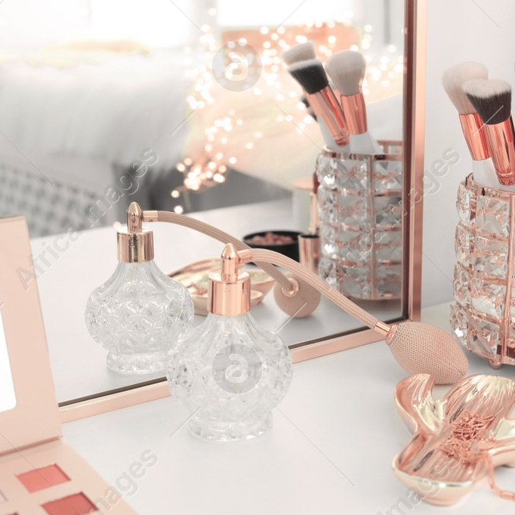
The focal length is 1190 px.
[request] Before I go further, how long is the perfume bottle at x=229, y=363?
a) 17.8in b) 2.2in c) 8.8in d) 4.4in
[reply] d
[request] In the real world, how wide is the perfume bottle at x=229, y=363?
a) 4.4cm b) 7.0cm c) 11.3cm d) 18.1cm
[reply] b
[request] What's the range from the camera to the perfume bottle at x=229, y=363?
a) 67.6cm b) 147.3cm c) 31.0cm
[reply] a
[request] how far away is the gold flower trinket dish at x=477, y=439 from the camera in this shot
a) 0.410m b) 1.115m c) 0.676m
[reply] c
